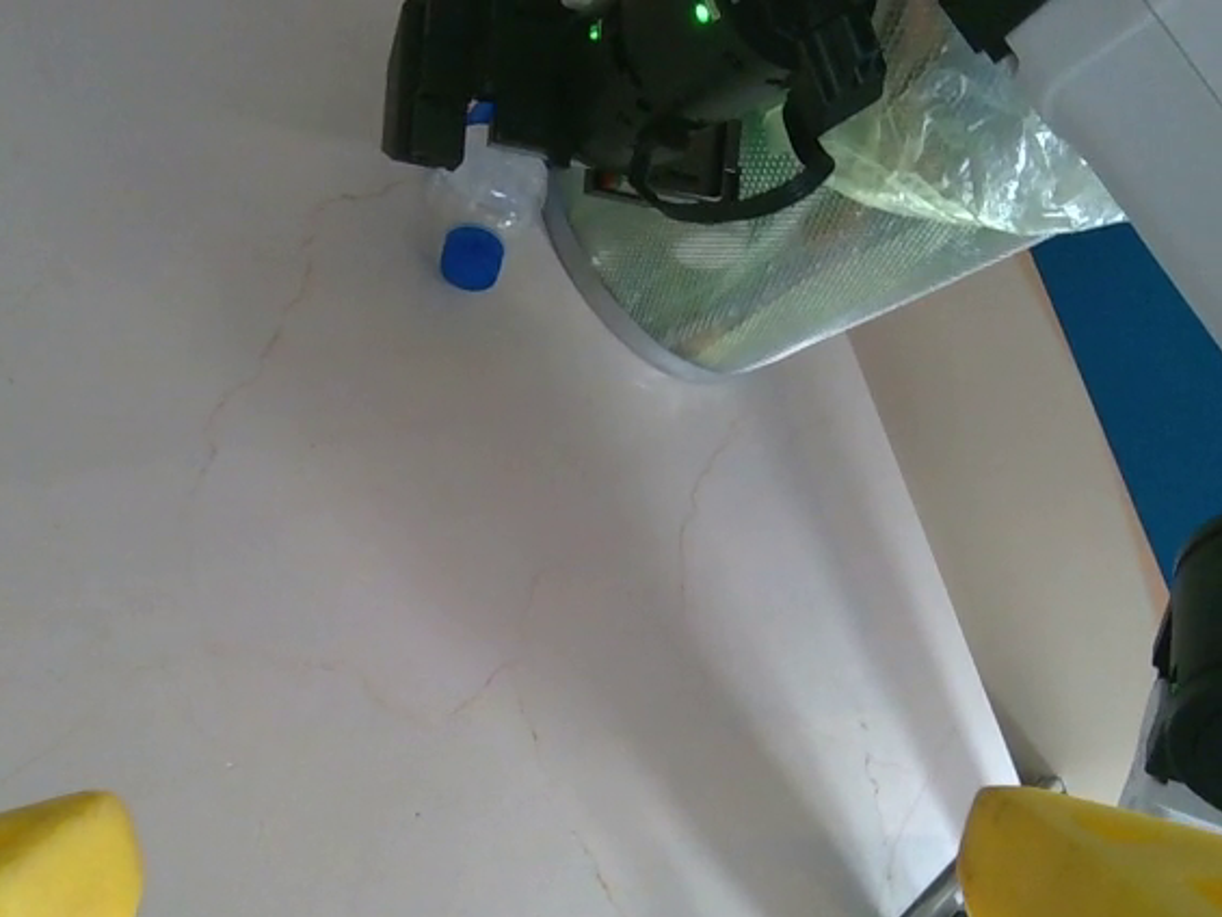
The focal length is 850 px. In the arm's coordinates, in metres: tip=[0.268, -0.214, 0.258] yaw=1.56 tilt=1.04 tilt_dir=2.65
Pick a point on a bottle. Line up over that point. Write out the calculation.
Bottle: at (479, 238)
Spot straight below the gripper: (76, 878)
Error right in the picture ≈ 0.116 m
Error up in the picture ≈ 0.292 m
Picture right, in the arm's axes = (cos(yaw), sin(yaw)) = (cos(1.56), sin(1.56)) = (0.011, 1.000)
Picture up, in the arm's axes = (-sin(yaw), cos(yaw)) = (-1.000, 0.011)
Move = error right * picture right + error up * picture up = 0.116 * (0.011, 1.000) + 0.292 * (-1.000, 0.011) = (-0.291, 0.119) m
Target = tip + move = (0.268, -0.214) + (-0.291, 0.119) = (-0.023, -0.095) m
Distance to move = sqrt((-0.291)^2 + 0.119^2) = 0.314 m
Lined up before moving (within 0.02 m)? 0.314 >= 0.02, so no
